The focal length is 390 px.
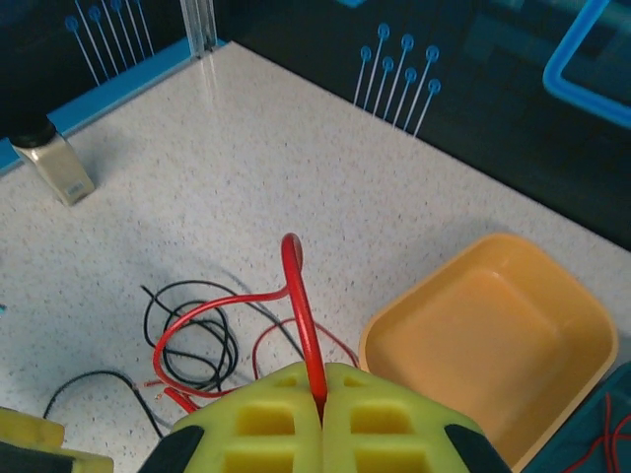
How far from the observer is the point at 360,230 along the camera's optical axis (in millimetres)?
486

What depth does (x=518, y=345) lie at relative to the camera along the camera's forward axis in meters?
0.417

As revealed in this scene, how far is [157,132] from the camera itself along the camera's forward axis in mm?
544

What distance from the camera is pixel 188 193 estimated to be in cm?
49.2

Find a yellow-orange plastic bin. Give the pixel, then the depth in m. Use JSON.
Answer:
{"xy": [493, 335], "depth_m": 0.421}

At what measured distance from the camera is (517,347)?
0.416 m

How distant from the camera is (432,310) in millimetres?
429

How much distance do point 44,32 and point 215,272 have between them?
0.396m

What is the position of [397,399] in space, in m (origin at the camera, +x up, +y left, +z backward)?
(-0.030, -0.015, -0.072)

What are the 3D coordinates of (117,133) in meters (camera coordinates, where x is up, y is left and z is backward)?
(0.150, 0.279, -0.538)

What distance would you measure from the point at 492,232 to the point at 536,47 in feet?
0.716

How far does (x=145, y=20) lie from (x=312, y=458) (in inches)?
28.60

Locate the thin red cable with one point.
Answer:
(304, 310)

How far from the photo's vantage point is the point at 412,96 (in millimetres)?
550

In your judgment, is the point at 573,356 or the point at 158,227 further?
the point at 158,227

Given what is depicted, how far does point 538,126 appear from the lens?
0.476 metres

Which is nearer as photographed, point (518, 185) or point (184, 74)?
point (518, 185)

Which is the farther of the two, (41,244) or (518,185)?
(518,185)

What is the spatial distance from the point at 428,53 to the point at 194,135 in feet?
1.102
